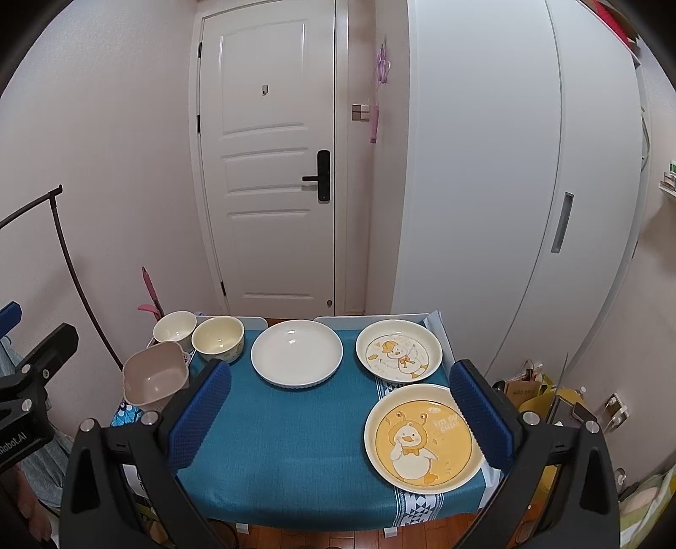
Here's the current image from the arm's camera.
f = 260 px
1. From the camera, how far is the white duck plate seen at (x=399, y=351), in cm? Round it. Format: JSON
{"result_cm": 51}
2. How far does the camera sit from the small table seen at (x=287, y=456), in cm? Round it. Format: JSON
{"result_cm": 32}
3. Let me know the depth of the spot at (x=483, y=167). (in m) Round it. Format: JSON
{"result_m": 0.52}
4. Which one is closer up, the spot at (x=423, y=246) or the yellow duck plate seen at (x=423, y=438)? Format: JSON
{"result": "yellow duck plate seen at (x=423, y=438)"}
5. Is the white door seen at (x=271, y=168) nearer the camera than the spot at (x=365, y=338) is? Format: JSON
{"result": false}
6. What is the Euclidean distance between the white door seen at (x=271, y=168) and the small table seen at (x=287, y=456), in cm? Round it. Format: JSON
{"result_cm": 127}
